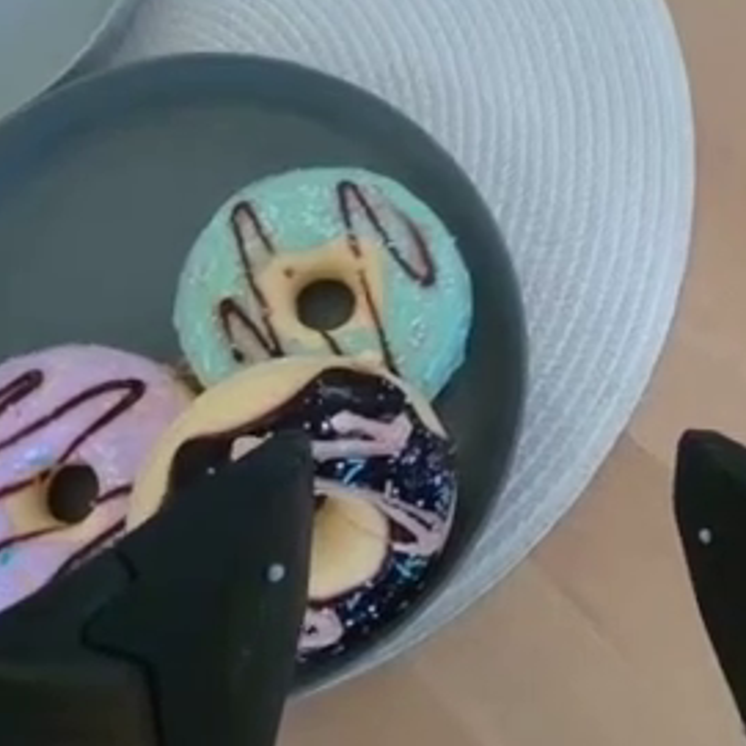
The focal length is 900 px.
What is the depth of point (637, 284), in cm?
27.9
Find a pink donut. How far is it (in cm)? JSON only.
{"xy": [61, 414], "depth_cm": 23.5}
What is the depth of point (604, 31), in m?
0.306
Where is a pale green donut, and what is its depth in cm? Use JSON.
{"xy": [312, 227], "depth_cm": 25.2}
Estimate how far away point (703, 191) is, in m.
0.288
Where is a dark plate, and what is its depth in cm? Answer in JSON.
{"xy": [37, 254], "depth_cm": 28.2}
